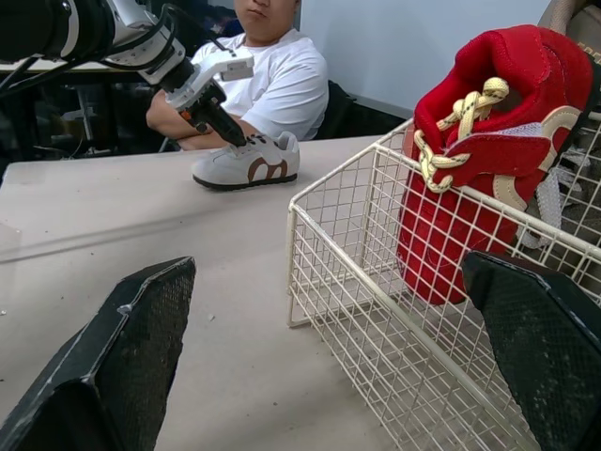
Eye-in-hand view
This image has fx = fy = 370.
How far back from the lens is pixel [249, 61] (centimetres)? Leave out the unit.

41.6

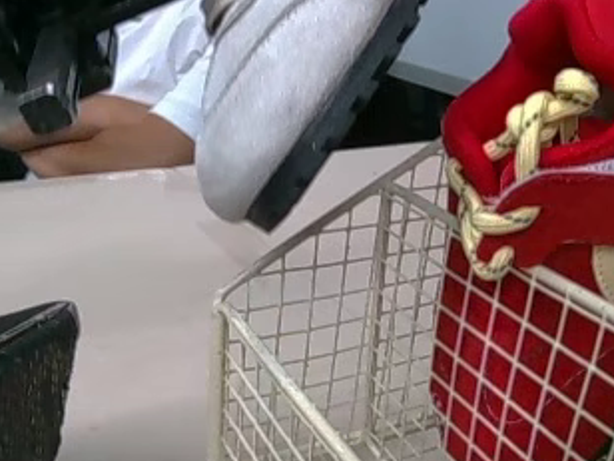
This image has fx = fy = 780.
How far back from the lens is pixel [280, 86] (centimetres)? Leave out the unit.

20.4

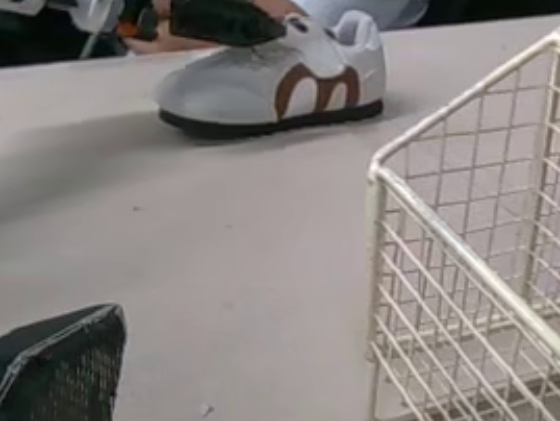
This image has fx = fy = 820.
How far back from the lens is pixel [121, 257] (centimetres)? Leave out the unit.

40.2

